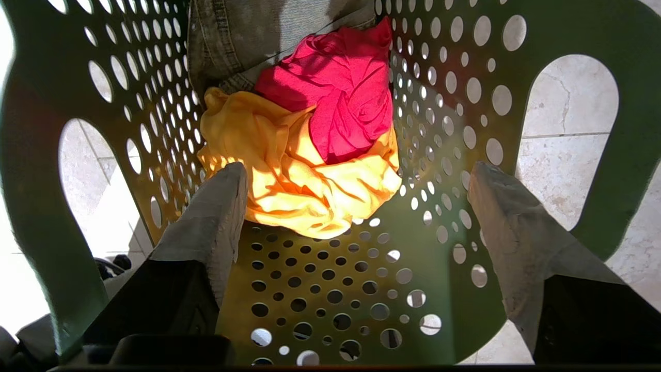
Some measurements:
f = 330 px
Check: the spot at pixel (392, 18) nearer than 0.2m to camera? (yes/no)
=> No.
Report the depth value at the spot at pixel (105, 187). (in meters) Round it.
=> 0.61m.
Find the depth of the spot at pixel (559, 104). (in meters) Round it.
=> 0.46m.
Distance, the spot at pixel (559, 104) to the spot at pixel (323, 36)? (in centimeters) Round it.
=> 35cm.
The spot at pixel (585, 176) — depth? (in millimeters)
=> 507mm.
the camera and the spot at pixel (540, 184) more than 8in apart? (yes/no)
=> Yes.
